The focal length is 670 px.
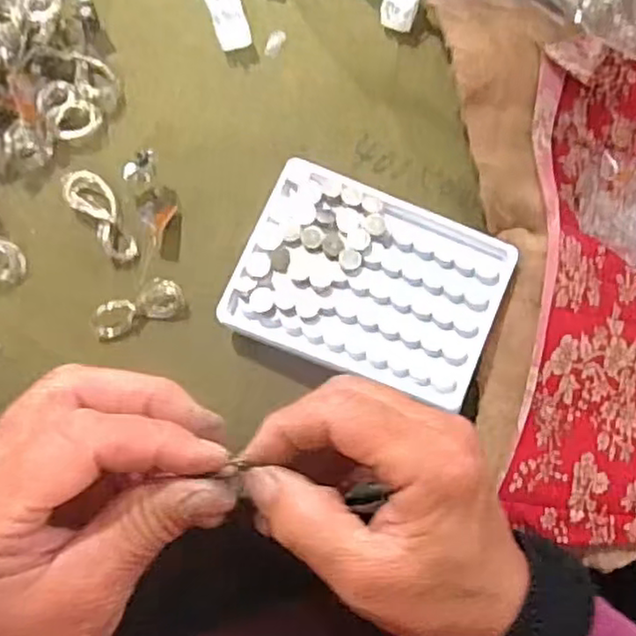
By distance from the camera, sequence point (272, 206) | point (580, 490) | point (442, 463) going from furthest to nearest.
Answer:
point (272, 206), point (580, 490), point (442, 463)

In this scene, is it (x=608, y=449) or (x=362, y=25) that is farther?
(x=362, y=25)

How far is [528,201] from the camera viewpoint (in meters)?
0.350

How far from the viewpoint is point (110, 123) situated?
40.4 cm

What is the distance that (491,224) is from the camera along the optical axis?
361 millimetres

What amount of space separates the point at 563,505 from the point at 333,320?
153mm

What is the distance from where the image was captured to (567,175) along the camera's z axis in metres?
0.364

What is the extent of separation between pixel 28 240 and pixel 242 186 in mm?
114

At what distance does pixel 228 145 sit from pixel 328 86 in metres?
0.065

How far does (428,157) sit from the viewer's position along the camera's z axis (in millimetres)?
381

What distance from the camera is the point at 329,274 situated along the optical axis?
352 mm

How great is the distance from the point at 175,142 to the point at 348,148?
3.72 inches

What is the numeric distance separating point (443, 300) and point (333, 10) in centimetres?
18.6

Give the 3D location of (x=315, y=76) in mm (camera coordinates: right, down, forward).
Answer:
(2, -135, 399)

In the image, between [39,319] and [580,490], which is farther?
[39,319]

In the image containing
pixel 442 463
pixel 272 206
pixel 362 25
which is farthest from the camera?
pixel 362 25

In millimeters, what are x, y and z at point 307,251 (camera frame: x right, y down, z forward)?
(-3, -33, 356)

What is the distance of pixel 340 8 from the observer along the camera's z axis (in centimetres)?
40.9

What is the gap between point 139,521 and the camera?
0.246m

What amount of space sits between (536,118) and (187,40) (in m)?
0.200

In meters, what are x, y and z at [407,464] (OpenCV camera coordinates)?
(0.032, 0.052, 0.235)

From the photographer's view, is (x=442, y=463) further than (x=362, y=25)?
No

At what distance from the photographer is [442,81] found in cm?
39.0
